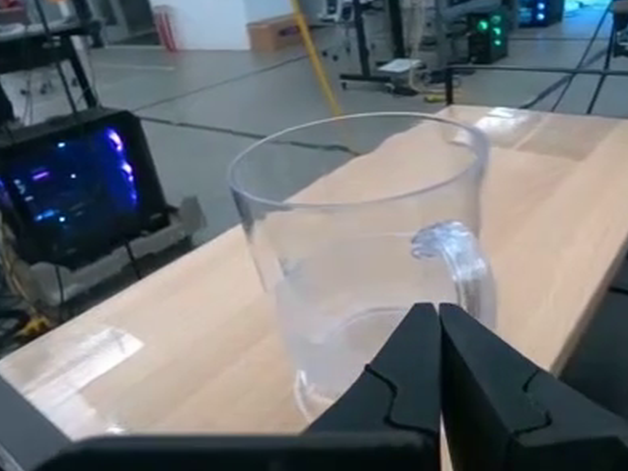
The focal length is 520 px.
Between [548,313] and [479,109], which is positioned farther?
[479,109]

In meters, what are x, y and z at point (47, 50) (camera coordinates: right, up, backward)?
(-1.205, 0.847, -2.569)

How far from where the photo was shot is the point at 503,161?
33.7cm

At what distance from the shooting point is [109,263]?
7.486ft

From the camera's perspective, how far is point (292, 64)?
563.3 centimetres

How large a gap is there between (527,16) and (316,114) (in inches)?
104.71

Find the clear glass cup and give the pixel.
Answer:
(354, 266)

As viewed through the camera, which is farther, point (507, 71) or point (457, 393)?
point (507, 71)

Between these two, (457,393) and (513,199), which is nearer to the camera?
(457,393)

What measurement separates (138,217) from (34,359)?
2.209 meters

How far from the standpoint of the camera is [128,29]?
6.167 meters

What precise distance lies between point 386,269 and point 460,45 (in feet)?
16.452

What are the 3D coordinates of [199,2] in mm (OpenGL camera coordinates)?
(-1253, 2606, -6046)

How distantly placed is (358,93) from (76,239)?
2.900 m

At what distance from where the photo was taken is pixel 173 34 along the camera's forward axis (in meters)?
6.349

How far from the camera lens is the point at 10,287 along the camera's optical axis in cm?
221.7

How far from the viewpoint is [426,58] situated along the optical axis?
456.8 centimetres

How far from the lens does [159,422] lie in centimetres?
19.3
